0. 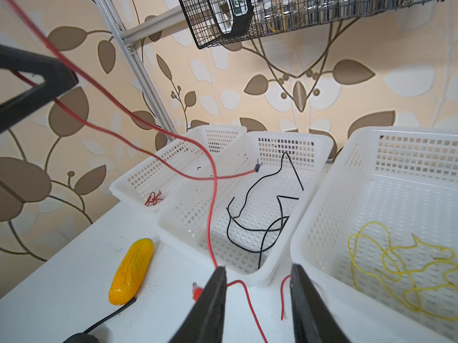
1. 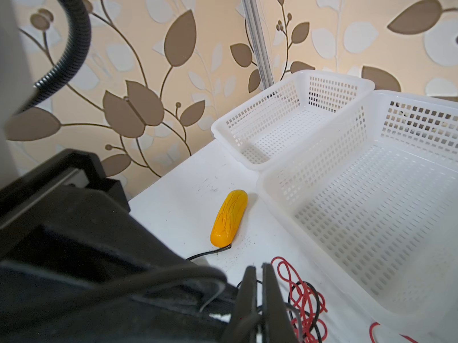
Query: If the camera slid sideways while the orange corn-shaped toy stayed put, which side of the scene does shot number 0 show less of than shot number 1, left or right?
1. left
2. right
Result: 1. left
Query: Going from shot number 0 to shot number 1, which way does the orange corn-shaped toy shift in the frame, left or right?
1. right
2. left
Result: 1. right
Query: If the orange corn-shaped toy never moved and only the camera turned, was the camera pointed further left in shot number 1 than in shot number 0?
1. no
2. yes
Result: 2. yes
